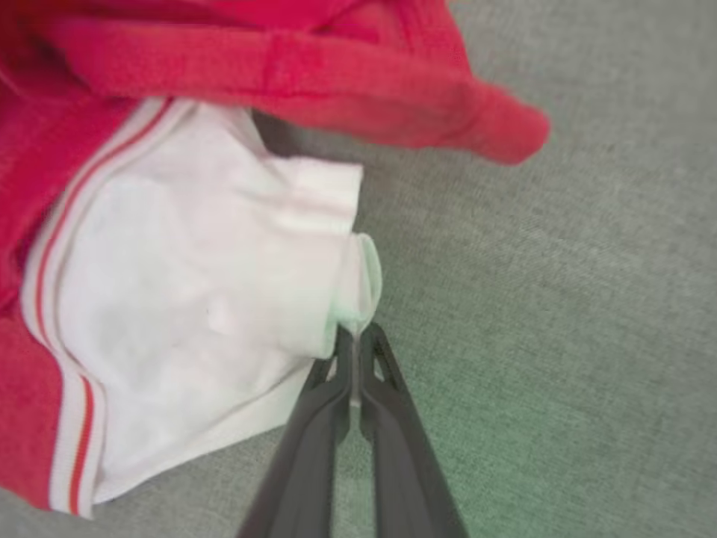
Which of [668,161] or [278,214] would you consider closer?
[278,214]

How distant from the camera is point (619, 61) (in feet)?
0.43

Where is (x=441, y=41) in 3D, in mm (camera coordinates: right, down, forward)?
(28, -78, 131)

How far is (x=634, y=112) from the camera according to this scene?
0.413ft

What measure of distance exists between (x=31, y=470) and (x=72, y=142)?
0.11m

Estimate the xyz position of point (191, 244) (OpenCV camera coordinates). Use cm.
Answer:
(-4.6, -0.7, 10.0)

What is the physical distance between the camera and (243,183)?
0.10m

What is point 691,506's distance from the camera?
0.344 ft

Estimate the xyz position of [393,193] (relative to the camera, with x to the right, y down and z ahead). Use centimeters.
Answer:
(1.2, -2.6, 12.7)

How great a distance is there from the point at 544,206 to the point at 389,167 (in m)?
0.05

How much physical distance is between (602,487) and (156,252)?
152mm

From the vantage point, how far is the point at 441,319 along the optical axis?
119mm

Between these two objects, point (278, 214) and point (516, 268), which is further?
point (516, 268)

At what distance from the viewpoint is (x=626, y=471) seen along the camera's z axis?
0.11m

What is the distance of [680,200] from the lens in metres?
0.12

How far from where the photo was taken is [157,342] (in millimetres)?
103

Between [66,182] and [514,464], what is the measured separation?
0.513 ft

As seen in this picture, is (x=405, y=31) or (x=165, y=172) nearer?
(x=165, y=172)

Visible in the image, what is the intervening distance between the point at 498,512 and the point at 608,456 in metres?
0.04

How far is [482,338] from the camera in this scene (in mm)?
117

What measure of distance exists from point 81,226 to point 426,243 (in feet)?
0.34
